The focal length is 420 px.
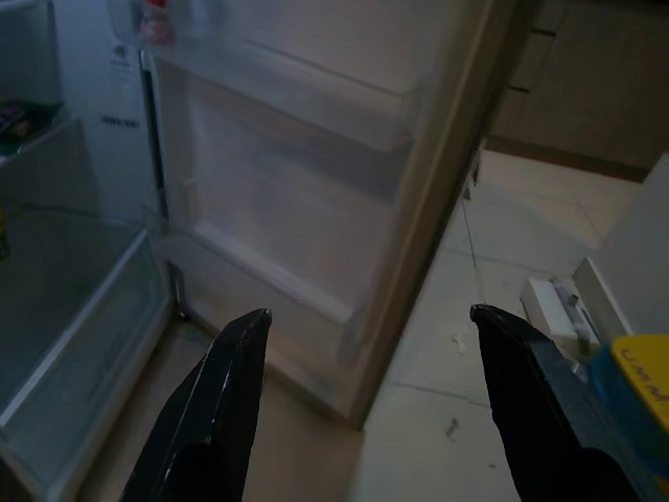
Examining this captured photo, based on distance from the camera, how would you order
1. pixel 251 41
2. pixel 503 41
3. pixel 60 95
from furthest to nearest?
pixel 60 95
pixel 251 41
pixel 503 41

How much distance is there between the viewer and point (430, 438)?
97.3 cm

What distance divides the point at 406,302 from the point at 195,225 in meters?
0.447

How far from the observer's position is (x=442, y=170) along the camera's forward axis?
51.8 cm

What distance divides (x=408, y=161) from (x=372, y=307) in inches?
9.61

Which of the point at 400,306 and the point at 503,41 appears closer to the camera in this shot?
the point at 503,41

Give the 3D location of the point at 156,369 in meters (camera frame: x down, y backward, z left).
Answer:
(0.290, -0.980, 0.415)

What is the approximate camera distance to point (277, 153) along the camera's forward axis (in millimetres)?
651

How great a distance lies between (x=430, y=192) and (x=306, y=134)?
0.643ft

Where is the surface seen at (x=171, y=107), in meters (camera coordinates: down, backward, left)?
(-0.225, -0.693, 0.268)

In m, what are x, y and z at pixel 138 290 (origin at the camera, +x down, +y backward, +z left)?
(0.093, -0.860, 0.400)

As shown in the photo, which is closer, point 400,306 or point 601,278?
point 400,306

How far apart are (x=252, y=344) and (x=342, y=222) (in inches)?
22.14

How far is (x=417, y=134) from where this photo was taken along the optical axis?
498mm

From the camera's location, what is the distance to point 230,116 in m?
0.666

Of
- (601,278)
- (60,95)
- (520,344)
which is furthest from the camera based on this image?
(601,278)

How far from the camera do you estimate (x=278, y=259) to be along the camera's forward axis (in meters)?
0.774

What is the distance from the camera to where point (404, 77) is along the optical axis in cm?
48.9

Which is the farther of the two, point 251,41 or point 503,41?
point 251,41

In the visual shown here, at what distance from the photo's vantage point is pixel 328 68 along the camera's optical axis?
519mm

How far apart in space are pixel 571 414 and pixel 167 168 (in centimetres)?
79.5

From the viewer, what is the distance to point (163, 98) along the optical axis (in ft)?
2.231

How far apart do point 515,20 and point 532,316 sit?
1062mm
